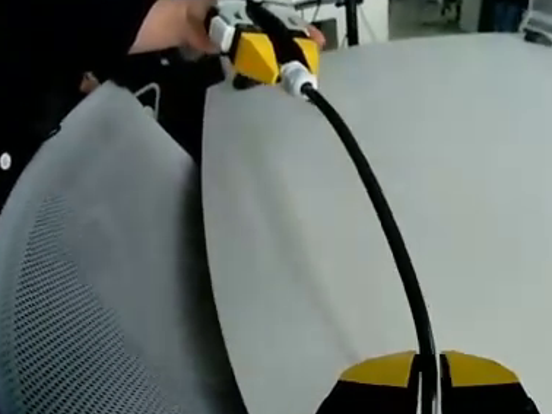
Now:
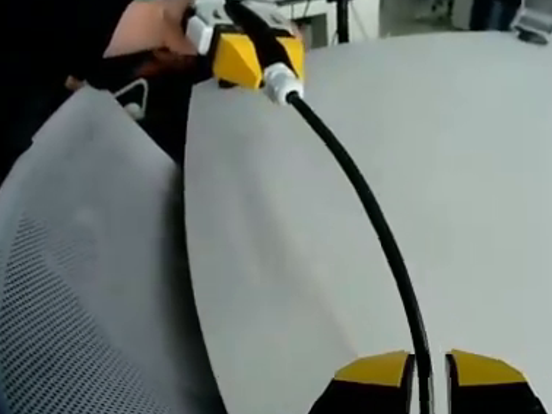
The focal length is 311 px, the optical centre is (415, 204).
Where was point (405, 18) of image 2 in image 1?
[413, 21]
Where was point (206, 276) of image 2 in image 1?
[224, 265]
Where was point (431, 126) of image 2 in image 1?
[440, 124]
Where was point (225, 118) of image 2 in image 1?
[242, 115]
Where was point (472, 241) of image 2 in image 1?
[479, 231]
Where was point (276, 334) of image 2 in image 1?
[292, 318]
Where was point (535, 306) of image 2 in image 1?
[540, 292]
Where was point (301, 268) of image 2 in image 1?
[316, 257]
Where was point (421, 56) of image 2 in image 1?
[429, 58]
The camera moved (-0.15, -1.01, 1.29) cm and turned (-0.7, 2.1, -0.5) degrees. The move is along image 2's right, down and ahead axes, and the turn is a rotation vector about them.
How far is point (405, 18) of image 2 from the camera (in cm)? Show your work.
Same point in image 1: (413, 21)
Lens distortion: too large to triangulate
Estimated depth ≈ 389.5 cm
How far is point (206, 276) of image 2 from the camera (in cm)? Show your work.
Same point in image 1: (224, 265)
Lens distortion: too large to triangulate
Estimated depth ≈ 20.7 cm
